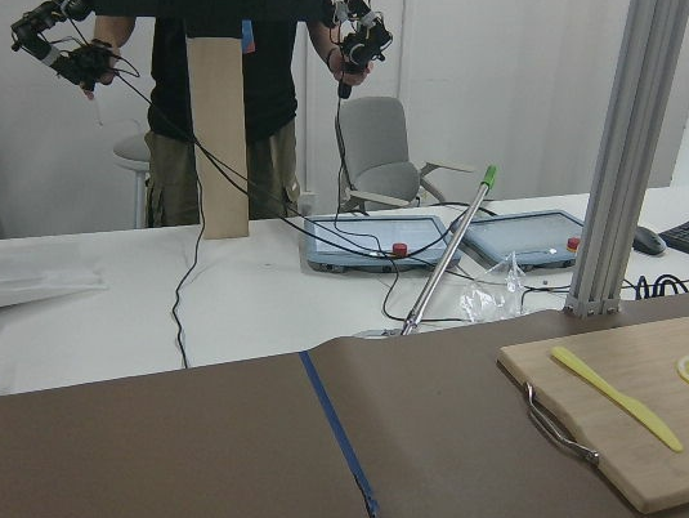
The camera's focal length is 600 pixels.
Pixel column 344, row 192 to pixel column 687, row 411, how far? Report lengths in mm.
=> Roughly 1589 millimeters.
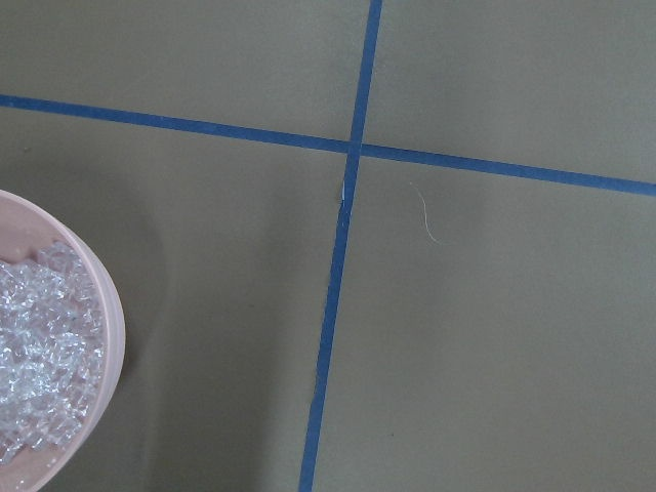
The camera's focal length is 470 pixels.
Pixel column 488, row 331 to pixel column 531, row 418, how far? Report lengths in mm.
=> Roughly 74 millimeters.
